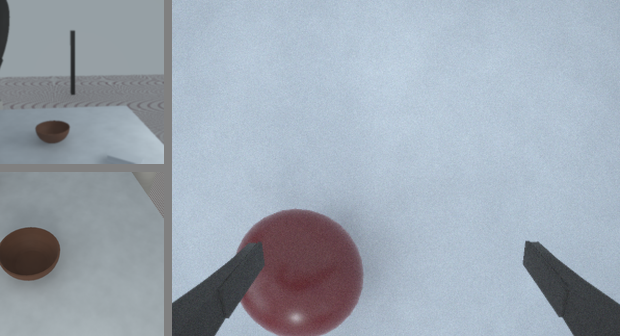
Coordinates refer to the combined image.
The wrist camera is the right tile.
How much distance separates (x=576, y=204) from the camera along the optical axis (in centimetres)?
22.1

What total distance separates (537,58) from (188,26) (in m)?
0.283

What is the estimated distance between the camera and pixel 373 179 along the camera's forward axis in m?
0.238

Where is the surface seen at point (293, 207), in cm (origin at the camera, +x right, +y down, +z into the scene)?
(-6.6, 2.6, 23.9)

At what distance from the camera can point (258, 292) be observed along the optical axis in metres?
0.162

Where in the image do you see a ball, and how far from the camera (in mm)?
(303, 274), 163 mm

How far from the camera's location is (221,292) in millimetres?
103

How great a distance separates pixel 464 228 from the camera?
0.226 meters

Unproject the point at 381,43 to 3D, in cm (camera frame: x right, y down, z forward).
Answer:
(-1.0, -8.7, 25.6)

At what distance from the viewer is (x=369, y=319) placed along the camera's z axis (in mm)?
221

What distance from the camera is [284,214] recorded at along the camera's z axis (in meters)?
0.185

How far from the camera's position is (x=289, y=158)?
246 mm
